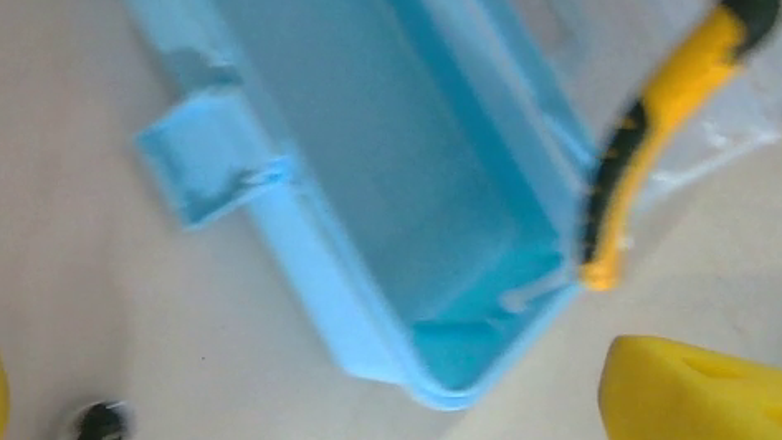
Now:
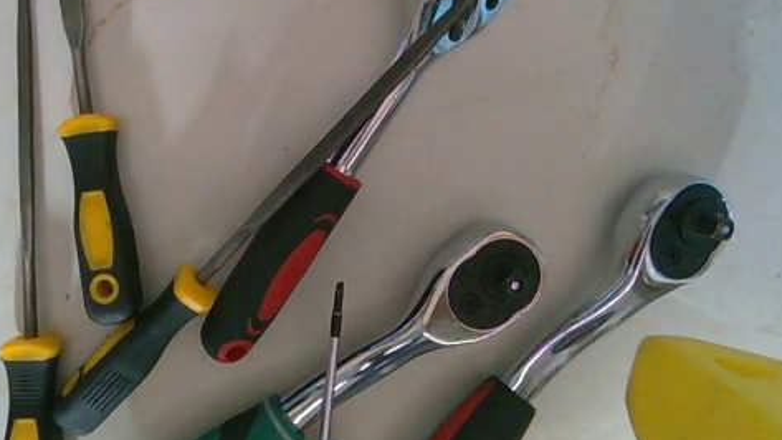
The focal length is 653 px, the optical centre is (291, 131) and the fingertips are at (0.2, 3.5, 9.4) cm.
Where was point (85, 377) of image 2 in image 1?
out of view
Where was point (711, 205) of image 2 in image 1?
[106, 425]
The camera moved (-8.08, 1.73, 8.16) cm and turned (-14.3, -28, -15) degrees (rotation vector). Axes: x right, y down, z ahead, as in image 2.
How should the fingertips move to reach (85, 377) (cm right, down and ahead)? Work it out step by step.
In image 1: out of view, so can't triangulate
Estimated depth ≈ 18.4 cm
Right of the camera = (x − centre x) × depth ÷ focal length = (85 − 291) × 18.4 ÷ 653 = -5.8 cm
Down from the camera = (y − centre y) × depth ÷ focal length = (377 − 131) × 18.4 ÷ 653 = 6.9 cm
From the fingertips = (right, down, depth) − fingertips = (-5.8, 6.9, 18.4) − (0.2, 3.5, 9.4) = (-6.0, 3.4, 9.0) cm
Between the fingers? no
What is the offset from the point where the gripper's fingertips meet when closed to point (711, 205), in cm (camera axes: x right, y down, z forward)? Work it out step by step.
In image 1: (106, 425)
Lens distortion: small
Corrected for the turn = (106, 425) rotated by (14.3, 28, 15) degrees = (389, 227)
Parallax in x = 389 − 711 = -322 px
Pixels from centre = 389 − 291 = 98 px
Depth = (focal length × move right − pixels from centre × move ahead) ÷ parallax = (653 × (-8.08) − 98 × 8.16) ÷ (-322) = (-5276.24 − 799.68) ÷ (-322) = -6075.92 ÷ (-322) = 18.9 cm
Right of the camera ≈ 12.3 cm
Down from the camera ≈ 2.2 cm
From the fingertips = (right, down, depth) − fingertips = (12.3, 2.2, 18.9) − (0.2, 3.5, 9.4) = (12.1, -1.3, 9.5) cm
Between the fingers? no
